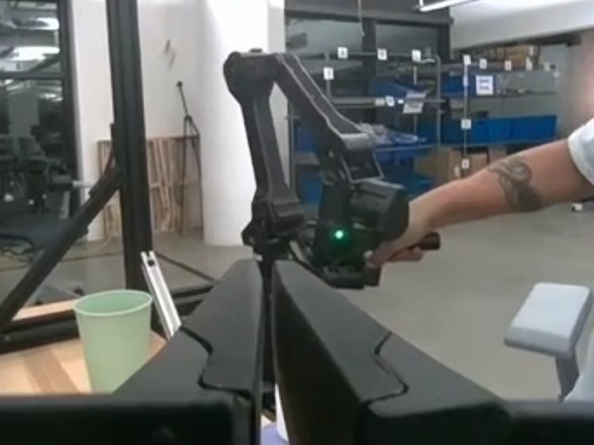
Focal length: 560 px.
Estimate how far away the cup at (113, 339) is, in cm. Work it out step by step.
Physical span ~ 6.7 cm
Endpoints: (84, 346), (150, 332)
Span in pixels = sqrt((150 - 84)**2 + (346 - 332)**2) = 67 px
Depth = focal length * physical span / span in pixels = 560 * 6.7 / 67 = 56.0 cm
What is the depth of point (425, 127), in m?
5.511
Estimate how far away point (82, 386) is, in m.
0.628
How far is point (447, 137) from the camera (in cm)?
551.1
